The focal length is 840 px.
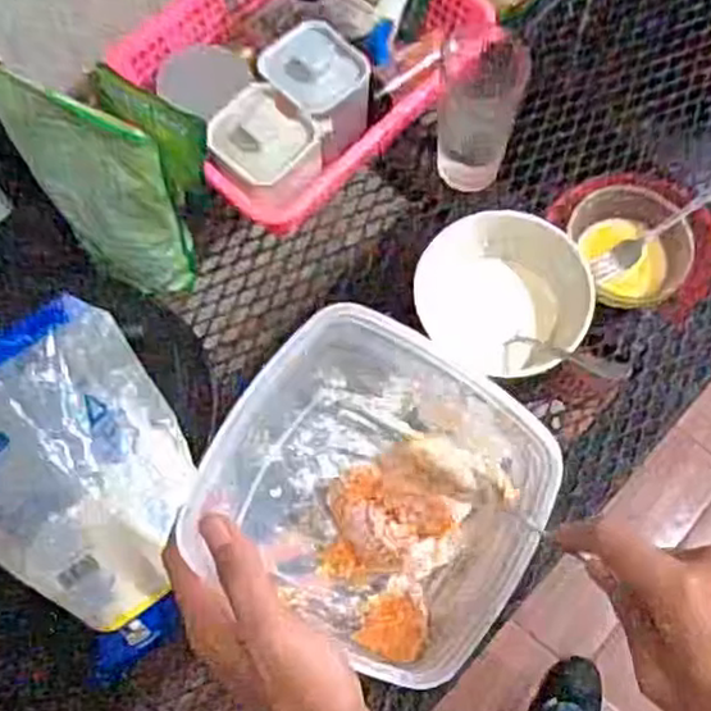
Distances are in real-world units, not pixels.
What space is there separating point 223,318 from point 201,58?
0.231 metres

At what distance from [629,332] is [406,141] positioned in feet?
0.949

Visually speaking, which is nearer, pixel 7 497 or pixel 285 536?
pixel 285 536

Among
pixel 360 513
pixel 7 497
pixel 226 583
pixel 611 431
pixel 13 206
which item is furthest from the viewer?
pixel 13 206

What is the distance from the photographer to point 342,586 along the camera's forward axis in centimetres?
46.3

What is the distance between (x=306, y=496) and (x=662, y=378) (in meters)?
0.452

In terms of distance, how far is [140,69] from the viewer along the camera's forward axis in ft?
2.844

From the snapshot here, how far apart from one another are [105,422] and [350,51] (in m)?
0.408

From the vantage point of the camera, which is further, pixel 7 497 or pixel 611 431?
pixel 611 431

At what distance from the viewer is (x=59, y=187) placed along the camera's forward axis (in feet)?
2.406

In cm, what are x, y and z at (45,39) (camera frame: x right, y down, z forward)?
(-25.0, -25.0, 78.9)

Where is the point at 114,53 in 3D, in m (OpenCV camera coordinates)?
(-0.209, -0.259, 0.847)

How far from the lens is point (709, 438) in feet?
4.977

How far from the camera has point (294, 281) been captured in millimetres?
846

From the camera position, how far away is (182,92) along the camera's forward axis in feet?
2.776

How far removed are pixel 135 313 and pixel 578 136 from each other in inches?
18.74

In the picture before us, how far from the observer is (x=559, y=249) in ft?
2.540

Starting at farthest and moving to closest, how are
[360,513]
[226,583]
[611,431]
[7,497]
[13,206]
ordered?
[13,206] > [611,431] > [7,497] > [360,513] > [226,583]

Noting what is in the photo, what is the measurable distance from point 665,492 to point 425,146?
908 mm

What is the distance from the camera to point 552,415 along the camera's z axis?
767mm

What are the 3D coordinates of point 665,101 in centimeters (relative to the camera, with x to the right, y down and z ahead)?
(33.2, -26.0, 91.7)

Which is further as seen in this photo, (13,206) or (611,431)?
(13,206)

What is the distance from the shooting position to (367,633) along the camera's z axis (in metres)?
0.447
